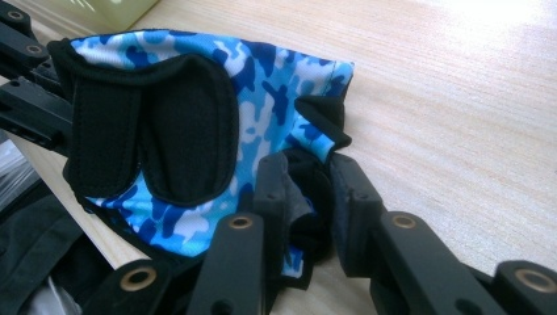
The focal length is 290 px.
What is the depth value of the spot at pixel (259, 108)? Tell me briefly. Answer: Roughly 3.9 in from the viewpoint.
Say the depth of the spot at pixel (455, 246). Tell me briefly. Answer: Looks like 3.8 in.
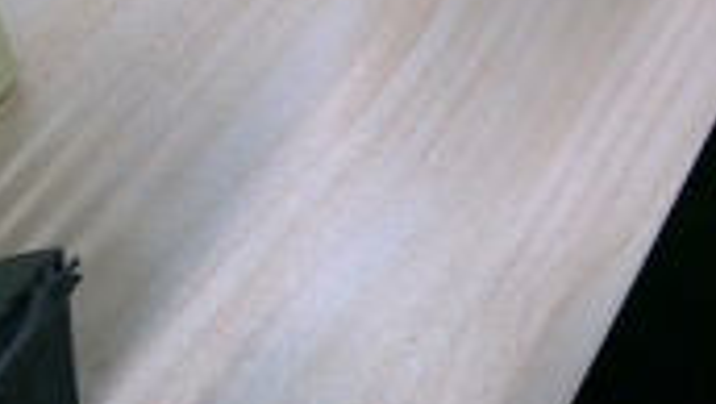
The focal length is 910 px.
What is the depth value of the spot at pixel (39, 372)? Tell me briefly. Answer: Roughly 3.3 in from the viewpoint.
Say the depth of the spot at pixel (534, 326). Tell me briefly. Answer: Looks like 5.2 in.
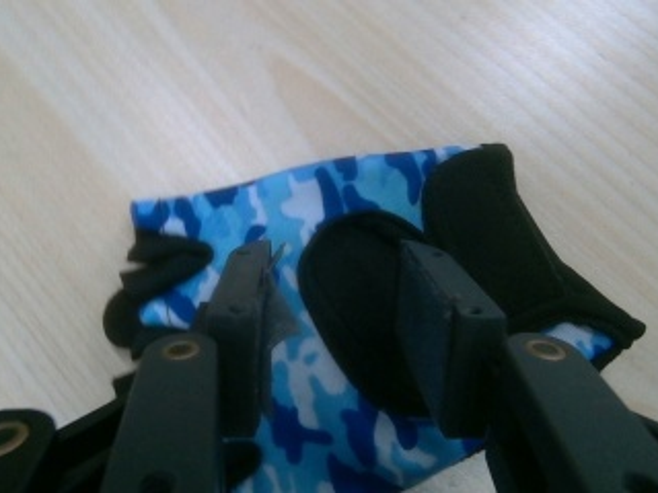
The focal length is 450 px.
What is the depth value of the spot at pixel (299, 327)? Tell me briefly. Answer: Roughly 4.3 in from the viewpoint.
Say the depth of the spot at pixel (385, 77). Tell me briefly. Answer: Looks like 6.0 in.
